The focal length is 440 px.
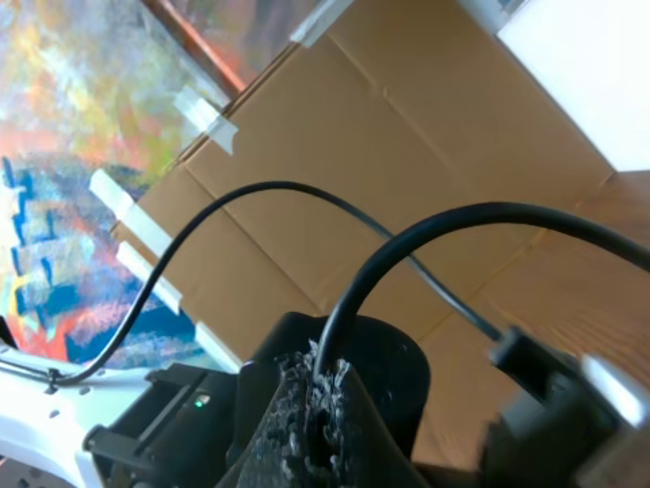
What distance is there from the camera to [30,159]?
35.13 inches

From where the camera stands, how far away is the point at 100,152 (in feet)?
2.92

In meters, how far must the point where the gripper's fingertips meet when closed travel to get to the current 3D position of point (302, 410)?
0.02

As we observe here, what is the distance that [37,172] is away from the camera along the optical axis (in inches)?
35.27

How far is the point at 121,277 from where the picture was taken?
920mm

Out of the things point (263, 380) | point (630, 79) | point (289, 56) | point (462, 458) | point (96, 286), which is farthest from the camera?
point (96, 286)

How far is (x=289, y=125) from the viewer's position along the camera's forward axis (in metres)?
0.86

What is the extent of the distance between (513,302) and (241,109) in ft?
2.02

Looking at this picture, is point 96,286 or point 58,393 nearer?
point 58,393

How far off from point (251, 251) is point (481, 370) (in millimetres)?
486

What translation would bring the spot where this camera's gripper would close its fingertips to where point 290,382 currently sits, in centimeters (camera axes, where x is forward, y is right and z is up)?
(-0.6, -0.4, 0.6)

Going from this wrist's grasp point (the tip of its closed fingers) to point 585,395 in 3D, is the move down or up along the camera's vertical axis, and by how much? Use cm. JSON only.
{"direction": "down", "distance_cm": 2.4}

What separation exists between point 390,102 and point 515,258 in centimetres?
38.9

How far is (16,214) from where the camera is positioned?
35.73 inches

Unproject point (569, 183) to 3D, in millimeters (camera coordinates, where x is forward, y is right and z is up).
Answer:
(858, 471, 117)

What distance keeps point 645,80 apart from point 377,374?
69.3 centimetres

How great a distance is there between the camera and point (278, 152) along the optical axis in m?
0.87

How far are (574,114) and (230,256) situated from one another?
716mm

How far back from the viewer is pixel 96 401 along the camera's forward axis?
23.5 cm

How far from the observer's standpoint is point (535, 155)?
85.3cm

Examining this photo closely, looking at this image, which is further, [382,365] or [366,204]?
[366,204]

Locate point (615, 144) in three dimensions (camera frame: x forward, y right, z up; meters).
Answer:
(0.789, 0.515, 0.177)

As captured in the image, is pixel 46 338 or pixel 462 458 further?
pixel 46 338

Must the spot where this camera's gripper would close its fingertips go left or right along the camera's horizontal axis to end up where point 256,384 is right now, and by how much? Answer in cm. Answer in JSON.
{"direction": "left", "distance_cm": 2.3}

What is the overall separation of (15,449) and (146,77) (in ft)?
2.62

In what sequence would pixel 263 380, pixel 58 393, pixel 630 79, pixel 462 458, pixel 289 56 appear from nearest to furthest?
1. pixel 263 380
2. pixel 58 393
3. pixel 462 458
4. pixel 630 79
5. pixel 289 56

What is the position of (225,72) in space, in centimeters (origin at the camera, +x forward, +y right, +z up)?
(86.0, -19.8, 33.9)
